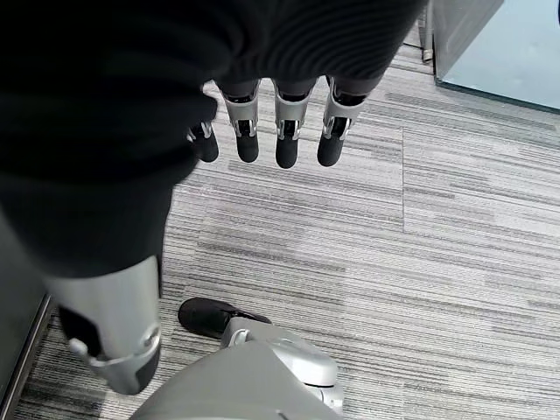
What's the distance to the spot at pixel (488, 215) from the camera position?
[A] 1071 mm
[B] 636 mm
B
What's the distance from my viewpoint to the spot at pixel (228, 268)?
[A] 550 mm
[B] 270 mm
A
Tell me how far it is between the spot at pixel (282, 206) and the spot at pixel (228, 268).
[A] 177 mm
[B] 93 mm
A
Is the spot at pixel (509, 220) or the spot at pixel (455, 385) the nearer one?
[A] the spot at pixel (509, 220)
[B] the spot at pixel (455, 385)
B
